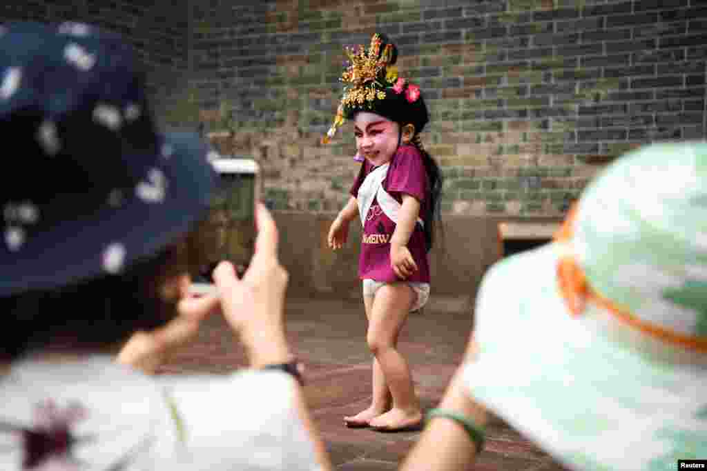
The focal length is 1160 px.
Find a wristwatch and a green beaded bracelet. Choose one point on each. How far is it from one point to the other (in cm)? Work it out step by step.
Wristwatch: pixel (290, 369), depth: about 124.5 cm
Green beaded bracelet: pixel (462, 421), depth: about 123.0 cm
Gap in the image plane: about 19.1 cm
Depth gap = 124.5 - 123.0 = 1.5 cm
Straight-line distance = sqrt(gap in the image plane^2 + depth gap^2) = sqrt(19.1^2 + 1.5^2) = 19.2 cm
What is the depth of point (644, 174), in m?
1.139
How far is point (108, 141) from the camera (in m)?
1.174
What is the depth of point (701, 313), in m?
1.121
